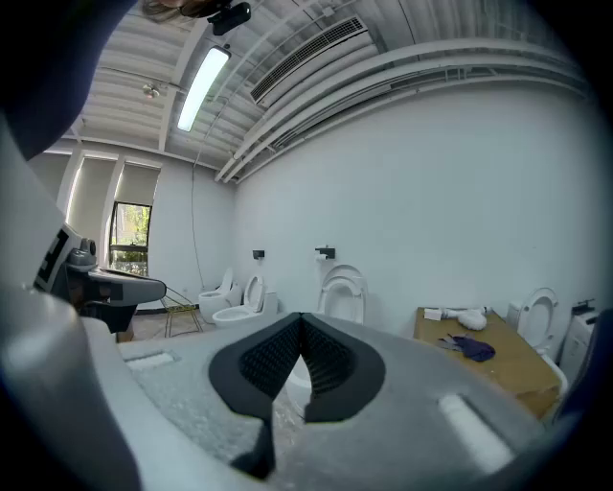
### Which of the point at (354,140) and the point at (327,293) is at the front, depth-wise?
The point at (327,293).

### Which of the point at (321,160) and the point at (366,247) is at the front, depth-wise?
The point at (366,247).

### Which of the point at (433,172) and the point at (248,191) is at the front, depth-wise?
The point at (433,172).

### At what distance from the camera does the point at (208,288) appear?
2.34 meters.

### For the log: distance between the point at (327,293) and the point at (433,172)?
1.25 meters.

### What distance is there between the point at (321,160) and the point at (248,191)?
1.55 meters.

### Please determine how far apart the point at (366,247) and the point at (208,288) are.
2.69 meters.

